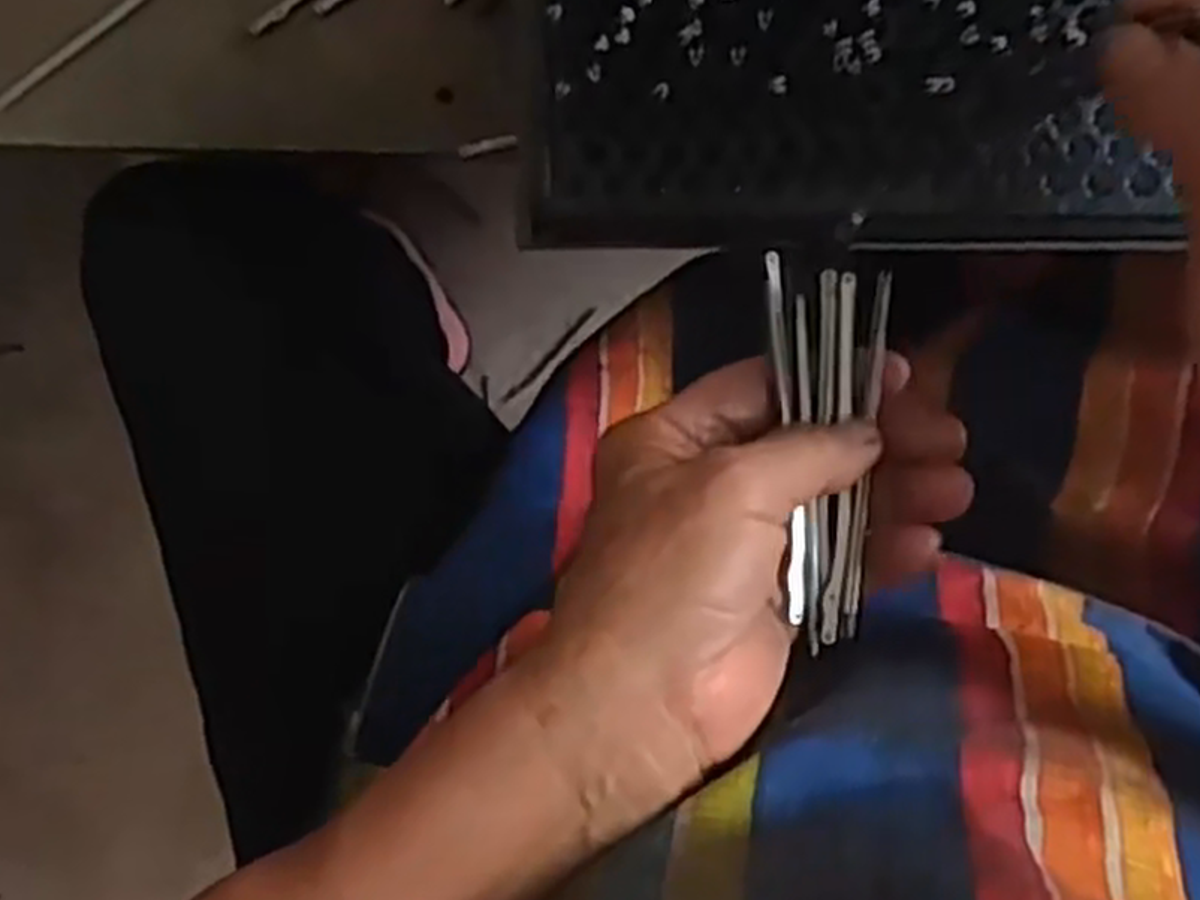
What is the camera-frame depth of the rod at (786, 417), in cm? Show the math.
Edge pixels: (776, 250), (804, 624)
True span parallel to the image plane ~ 11.0 cm
Span in pixels = sqrt((804 - 776)**2 + (624 - 250)**2) = 375 px
Focal length ~ 1190 px
Distance from the camera = focal length * true span / span in pixels = 1190 * 11.0 / 375 = 34.9 cm
